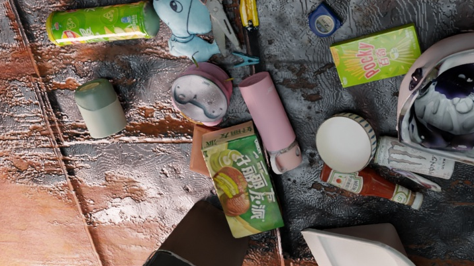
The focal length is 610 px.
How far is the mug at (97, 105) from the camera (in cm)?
128.7
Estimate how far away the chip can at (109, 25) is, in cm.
118.7
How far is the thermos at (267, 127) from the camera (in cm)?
119.3
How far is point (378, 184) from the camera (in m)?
1.181
